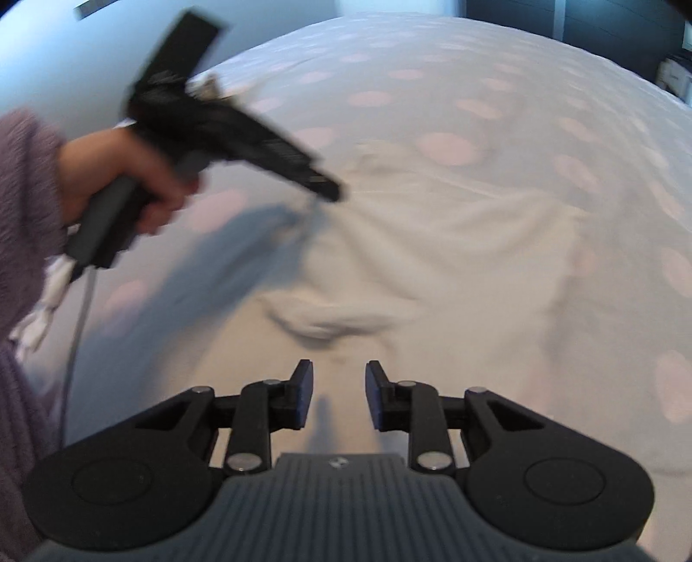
the polka-dot bedspread located at (476, 108) observed depth = 412 millimeters
the spot at (588, 395) observed depth = 179 millimeters
the spot at (431, 403) observed depth = 84 millimeters
the spot at (590, 242) observed depth = 252 millimeters
the spot at (184, 140) observed depth = 169 millimeters
the spot at (104, 310) observed depth = 293 millimeters
